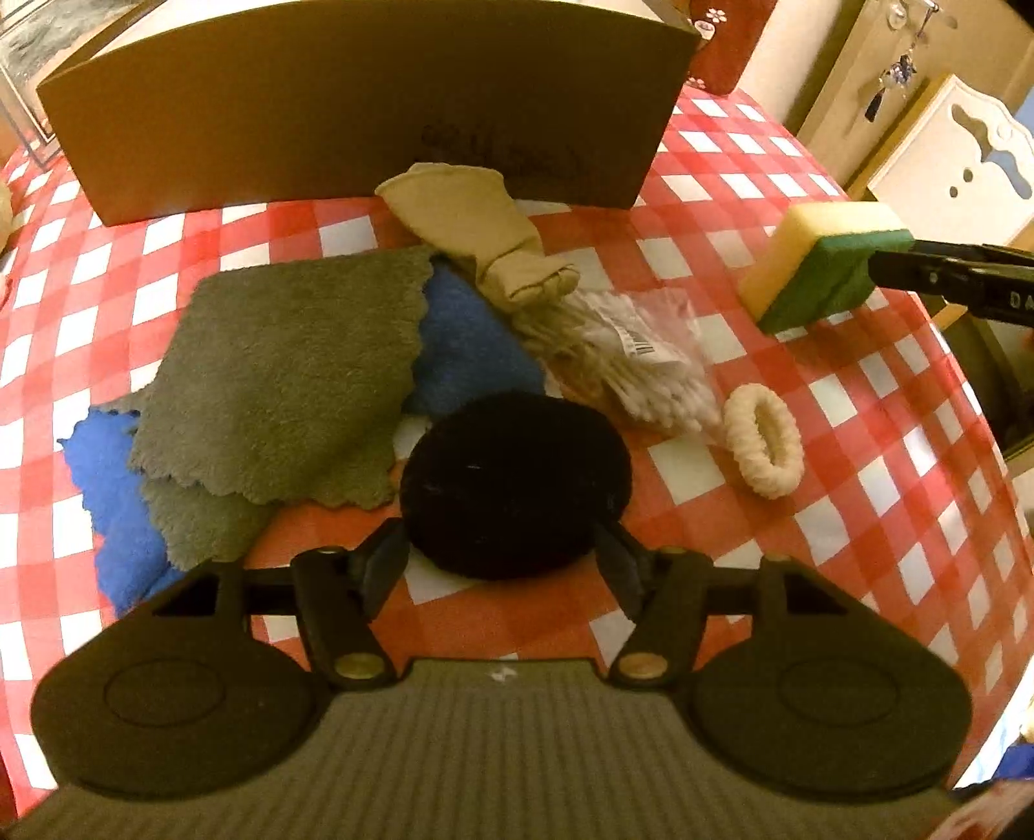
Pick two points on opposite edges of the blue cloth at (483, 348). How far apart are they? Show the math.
Real span ≈ 4.4 cm
Opposite edges: (419, 337), (529, 356)
Span in pixels = sqrt((529 - 419)^2 + (356 - 337)^2) = 112 px
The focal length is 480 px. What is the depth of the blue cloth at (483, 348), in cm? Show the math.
Distance from the camera = focal length * real span / span in pixels = 480 * 4.4 / 112 = 18.9 cm
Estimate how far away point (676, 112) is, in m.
0.335
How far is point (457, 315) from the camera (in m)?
0.179
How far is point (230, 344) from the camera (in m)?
0.166
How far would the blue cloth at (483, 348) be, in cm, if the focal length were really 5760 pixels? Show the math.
Distance from the camera = focal length * real span / span in pixels = 5760 * 4.4 / 112 = 226.3 cm
